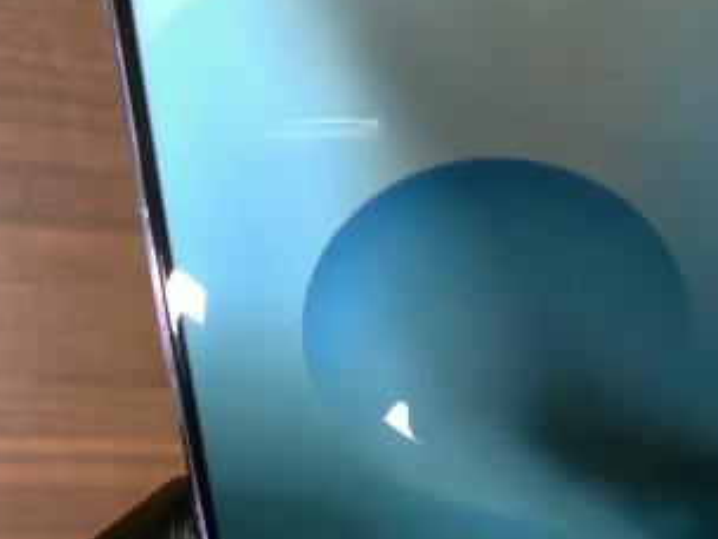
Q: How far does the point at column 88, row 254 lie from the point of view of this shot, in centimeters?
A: Approximately 16.6 centimeters
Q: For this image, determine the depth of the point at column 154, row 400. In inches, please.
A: Approximately 7.3 inches
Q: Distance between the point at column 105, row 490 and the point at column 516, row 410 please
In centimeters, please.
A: Approximately 14.4 centimeters
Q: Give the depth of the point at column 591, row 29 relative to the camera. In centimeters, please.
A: Approximately 6.5 centimeters
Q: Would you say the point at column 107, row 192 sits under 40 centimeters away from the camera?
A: Yes
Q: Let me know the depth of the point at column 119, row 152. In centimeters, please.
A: Approximately 15.6 centimeters
